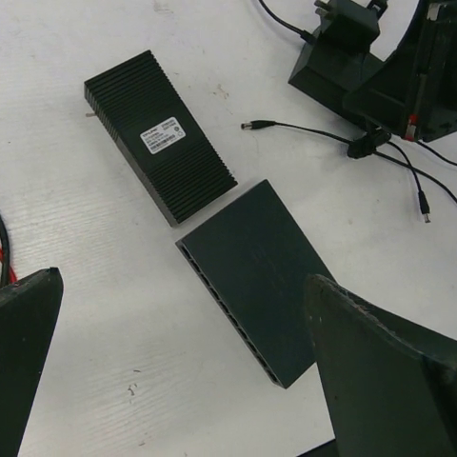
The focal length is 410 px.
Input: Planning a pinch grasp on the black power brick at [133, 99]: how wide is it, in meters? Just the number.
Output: 0.070
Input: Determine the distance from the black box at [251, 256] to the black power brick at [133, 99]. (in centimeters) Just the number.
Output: 16.8
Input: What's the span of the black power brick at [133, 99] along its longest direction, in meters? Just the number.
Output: 0.140
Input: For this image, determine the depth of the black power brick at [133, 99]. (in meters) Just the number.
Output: 0.348
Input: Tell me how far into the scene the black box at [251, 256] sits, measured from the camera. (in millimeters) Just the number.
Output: 360
